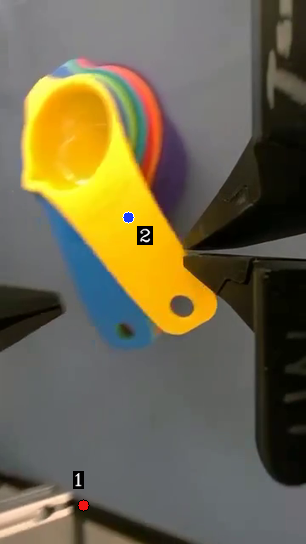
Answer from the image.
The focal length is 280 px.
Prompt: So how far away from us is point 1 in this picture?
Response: 21.8 centimetres

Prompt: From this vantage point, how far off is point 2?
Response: 12.7 centimetres

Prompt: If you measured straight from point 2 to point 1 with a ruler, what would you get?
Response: 23.4 centimetres

